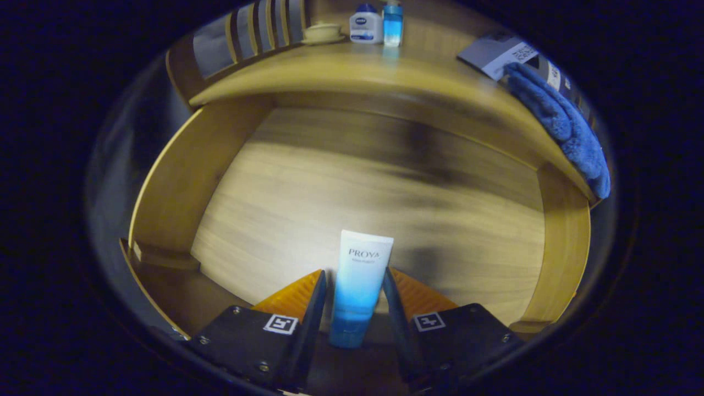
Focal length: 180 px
depth reading for the countertop at <330, 74>	98 mm
more distant of point <281, 111> / point <494, 252>	point <281, 111>
lens-to-point <452, 248> distance	166 mm
